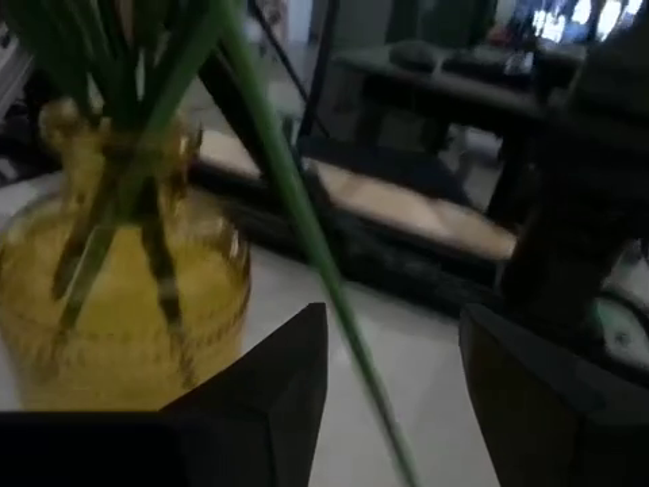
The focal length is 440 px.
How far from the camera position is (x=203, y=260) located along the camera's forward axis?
112 mm

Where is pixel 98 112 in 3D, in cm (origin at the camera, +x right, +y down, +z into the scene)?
(-4.6, -2.6, 9.1)

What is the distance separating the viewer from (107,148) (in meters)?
0.092

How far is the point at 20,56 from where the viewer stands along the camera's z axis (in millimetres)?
295

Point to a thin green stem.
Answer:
[353,341]

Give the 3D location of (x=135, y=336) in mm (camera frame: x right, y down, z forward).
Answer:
(-44, 22, 105)

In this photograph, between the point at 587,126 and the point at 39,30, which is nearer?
the point at 39,30

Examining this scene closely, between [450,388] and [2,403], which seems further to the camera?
[450,388]

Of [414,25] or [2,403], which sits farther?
[414,25]

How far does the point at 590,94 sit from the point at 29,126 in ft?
1.149

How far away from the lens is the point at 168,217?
0.107 meters

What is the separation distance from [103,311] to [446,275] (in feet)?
0.734

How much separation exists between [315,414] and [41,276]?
0.069 meters

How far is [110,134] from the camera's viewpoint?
9.2 cm

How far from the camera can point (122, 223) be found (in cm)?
10.1

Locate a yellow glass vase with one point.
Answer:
(123,290)

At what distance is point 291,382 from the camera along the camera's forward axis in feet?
0.228

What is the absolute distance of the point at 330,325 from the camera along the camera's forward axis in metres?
0.247

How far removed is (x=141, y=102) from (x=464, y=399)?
193mm
